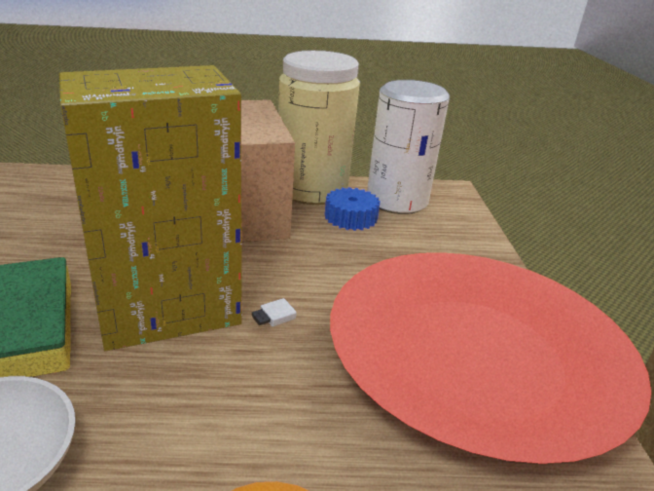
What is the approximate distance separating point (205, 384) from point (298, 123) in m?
0.28

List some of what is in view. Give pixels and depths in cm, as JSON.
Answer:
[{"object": "gear", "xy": [351, 208], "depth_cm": 53.7}, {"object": "plug", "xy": [274, 313], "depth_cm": 41.3}, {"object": "jar", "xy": [319, 120], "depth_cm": 53.0}]

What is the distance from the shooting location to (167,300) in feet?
1.22

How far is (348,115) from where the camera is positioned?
0.54 metres

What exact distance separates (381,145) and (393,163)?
0.02 m

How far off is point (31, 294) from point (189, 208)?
5.46 inches

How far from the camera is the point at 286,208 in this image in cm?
50.3

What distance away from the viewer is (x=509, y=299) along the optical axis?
1.479 feet

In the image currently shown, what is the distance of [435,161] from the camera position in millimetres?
563

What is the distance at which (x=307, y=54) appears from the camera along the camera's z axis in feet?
1.81

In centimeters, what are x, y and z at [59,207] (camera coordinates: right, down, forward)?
(-26.8, -3.9, 53.9)

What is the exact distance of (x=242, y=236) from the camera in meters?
0.51

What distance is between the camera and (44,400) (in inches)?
12.35

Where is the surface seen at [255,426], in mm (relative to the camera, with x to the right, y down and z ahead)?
(-43, 109, 332)

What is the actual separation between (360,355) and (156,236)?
15.4 centimetres

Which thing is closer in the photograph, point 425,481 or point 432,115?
point 425,481

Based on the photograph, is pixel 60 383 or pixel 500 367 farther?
pixel 500 367
